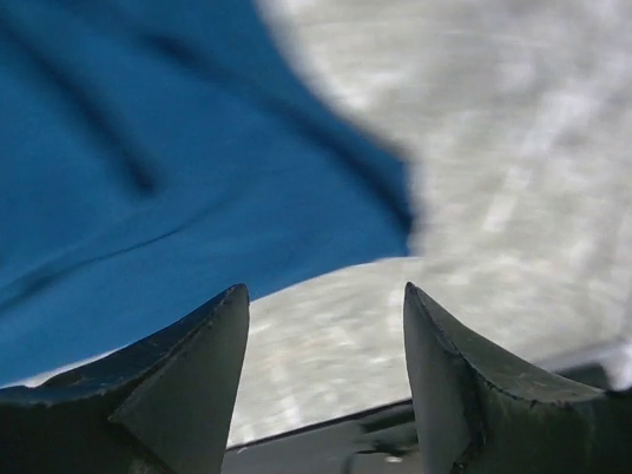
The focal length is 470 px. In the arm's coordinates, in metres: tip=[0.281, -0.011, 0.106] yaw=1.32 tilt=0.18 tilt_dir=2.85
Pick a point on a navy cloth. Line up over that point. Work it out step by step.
Navy cloth: at (149, 164)
Going straight down, the gripper lands at: (330, 148)
Gap right in the image ≈ -0.087 m
Gap up in the image ≈ -0.006 m
Image right, in the arm's axes = (cos(yaw), sin(yaw)) = (cos(1.32), sin(1.32)) = (0.248, 0.969)
Image up, in the arm's axes = (-sin(yaw), cos(yaw)) = (-0.969, 0.248)
Move = gap right · image right + gap up · image up = -0.087 · (0.248, 0.969) + (-0.006) · (-0.969, 0.248) = (-0.016, -0.086) m
New position = tip + move = (0.281, -0.011) + (-0.016, -0.086) = (0.265, -0.097) m
Length of the move = √((-0.016)² + (-0.086)²) = 0.087 m
Lined up to begin with (within 0.02 m)? 0.087 ≥ 0.02, so no
